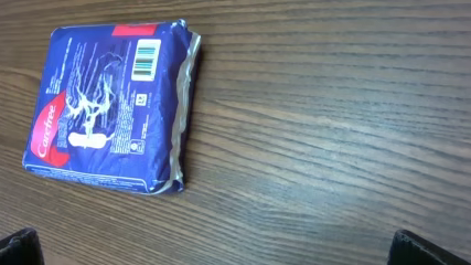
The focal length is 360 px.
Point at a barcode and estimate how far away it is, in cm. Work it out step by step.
Position in the image: (148, 45)
Edges: (142, 81), (149, 40)
Size in pixels = sqrt((149 - 142)**2 + (81 - 40)**2) = 42 px
Physical size ~ 3.2 cm
Depth = focal length * physical size / size in pixels = 360 * 3.2 / 42 = 27.4 cm
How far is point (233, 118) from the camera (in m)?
0.295
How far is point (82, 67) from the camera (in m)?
0.283
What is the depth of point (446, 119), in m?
0.246
